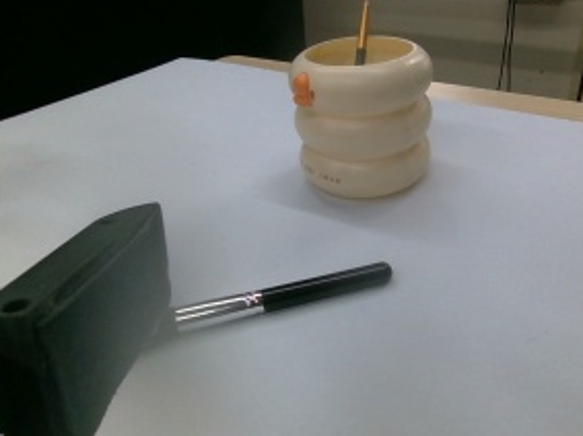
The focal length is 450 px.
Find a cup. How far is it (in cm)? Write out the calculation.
Pixel: (365, 110)
Endpoints: (295, 116), (431, 116)
Span in pixels = 431 - 295 = 136 px
True span ≈ 9.6 cm
Distance = focal length × true span / span in pixels = 450 × 9.6 / 136 = 31.8 cm
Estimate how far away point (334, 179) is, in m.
0.32
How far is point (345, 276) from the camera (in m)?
0.25
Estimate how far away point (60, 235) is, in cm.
32.5
